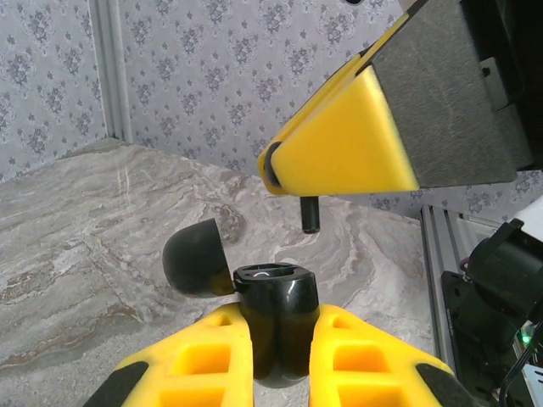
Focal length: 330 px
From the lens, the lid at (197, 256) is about 3.6 inches away.
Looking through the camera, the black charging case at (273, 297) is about 3.1 inches away.
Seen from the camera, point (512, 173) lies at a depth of 3.0 inches.
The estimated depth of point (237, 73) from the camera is 26.3 inches.
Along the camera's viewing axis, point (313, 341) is 2.8 inches out.
